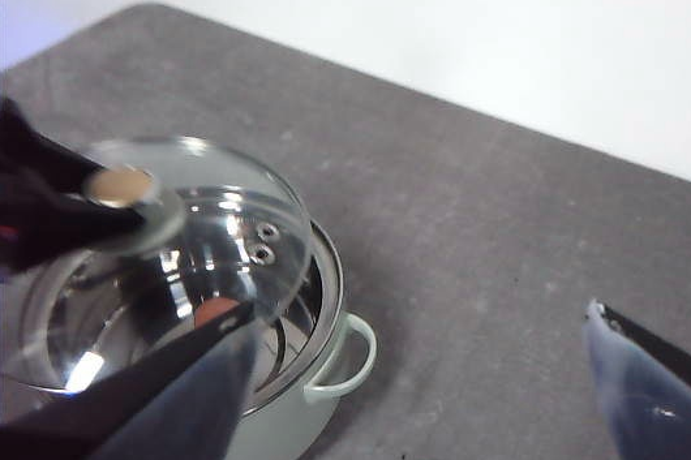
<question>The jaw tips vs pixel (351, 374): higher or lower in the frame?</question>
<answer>higher</answer>
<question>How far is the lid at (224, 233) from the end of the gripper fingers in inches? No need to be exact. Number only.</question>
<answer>17</answer>
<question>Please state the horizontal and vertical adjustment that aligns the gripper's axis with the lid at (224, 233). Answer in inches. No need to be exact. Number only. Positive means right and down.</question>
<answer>-7, 6</answer>
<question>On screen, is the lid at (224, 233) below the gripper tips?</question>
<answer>no</answer>
